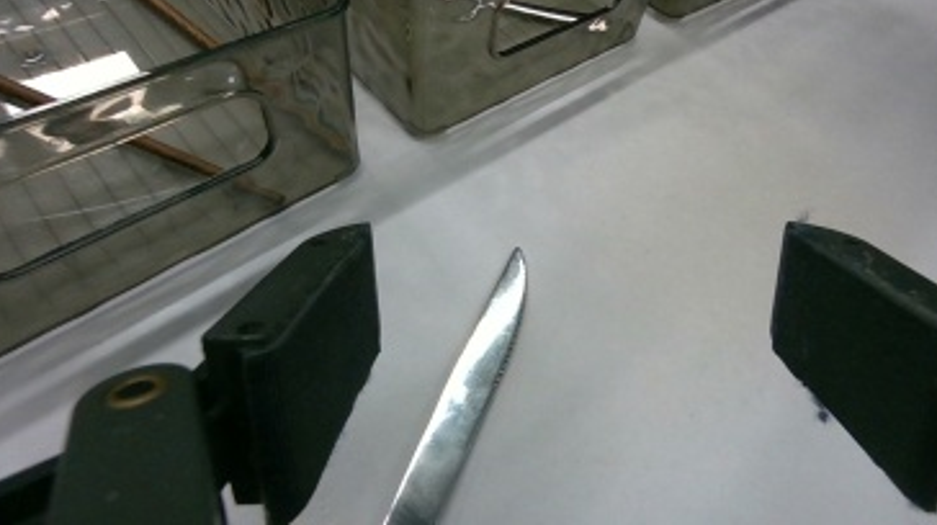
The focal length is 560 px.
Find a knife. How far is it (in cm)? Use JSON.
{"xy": [467, 387], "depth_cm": 18.0}
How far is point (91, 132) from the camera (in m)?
0.137
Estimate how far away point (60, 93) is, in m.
0.224
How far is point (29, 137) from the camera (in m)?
0.129
